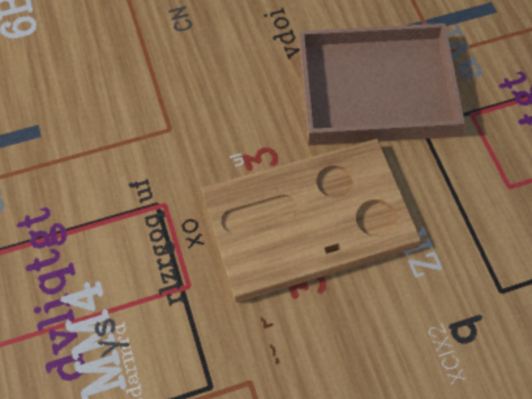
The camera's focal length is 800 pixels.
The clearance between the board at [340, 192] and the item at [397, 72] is 4 millimetres.
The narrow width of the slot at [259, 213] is 20 millimetres.
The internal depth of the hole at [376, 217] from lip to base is 6 millimetres.
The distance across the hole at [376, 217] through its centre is 30 millimetres.
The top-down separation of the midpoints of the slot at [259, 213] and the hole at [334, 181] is 60 millimetres.
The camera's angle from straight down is 27°.
